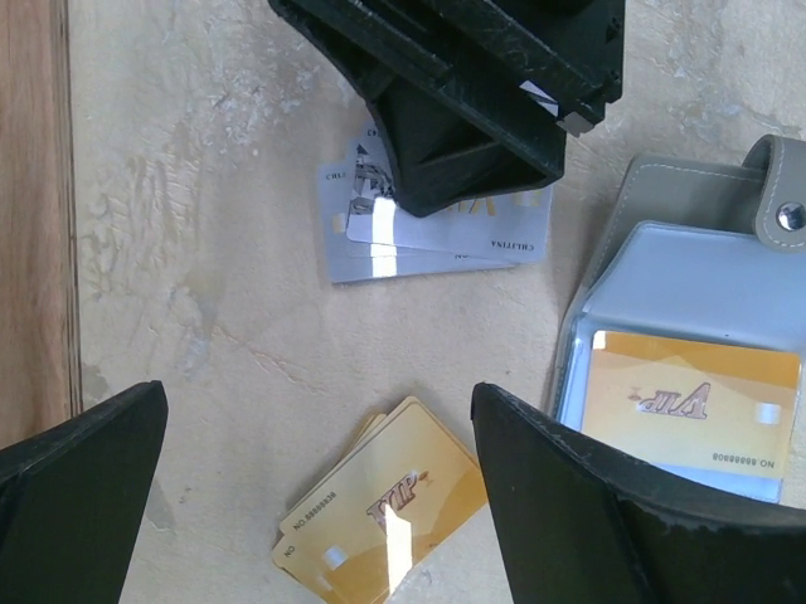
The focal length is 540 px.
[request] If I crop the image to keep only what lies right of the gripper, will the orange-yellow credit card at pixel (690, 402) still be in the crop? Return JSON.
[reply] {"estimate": "yes"}
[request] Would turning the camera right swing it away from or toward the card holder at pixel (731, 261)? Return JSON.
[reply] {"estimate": "toward"}
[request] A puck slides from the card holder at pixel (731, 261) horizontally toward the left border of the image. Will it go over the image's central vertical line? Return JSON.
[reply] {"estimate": "yes"}
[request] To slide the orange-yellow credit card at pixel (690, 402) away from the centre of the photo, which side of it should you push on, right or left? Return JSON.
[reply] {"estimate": "left"}
